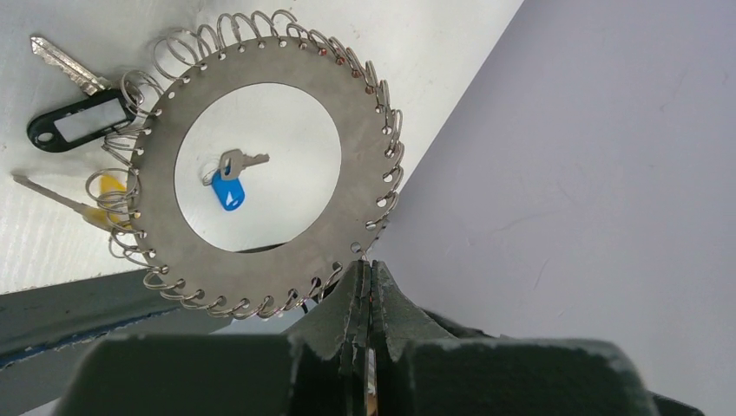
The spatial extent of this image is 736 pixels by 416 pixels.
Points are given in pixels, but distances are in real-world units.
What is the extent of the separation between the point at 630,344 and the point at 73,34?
62.7cm

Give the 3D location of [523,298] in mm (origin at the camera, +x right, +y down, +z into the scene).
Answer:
(225, 130, 562)

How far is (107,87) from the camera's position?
18.2 cm

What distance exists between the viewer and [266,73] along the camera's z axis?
0.658 ft

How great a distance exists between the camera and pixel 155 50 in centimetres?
19.0

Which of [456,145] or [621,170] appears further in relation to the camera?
[456,145]

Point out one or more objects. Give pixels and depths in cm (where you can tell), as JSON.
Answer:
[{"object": "blue-tagged key", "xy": [230, 184], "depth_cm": 30.5}, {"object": "black-tagged key", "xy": [74, 124], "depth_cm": 17.9}, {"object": "keyring", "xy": [261, 78]}, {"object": "yellow-tagged key", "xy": [108, 193]}]

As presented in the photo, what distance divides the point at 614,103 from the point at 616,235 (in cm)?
17.1

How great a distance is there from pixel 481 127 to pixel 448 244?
194mm

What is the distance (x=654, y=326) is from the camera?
0.476m

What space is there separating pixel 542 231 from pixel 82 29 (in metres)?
0.541

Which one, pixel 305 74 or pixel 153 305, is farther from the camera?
pixel 153 305

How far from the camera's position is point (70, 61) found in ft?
0.534

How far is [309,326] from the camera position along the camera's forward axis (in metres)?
0.076

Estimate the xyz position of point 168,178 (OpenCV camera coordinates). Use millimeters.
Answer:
(-103, -17, 188)

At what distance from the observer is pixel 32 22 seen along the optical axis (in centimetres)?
14.5

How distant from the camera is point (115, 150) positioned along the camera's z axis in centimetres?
20.5

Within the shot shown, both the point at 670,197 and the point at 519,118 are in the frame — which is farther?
the point at 519,118
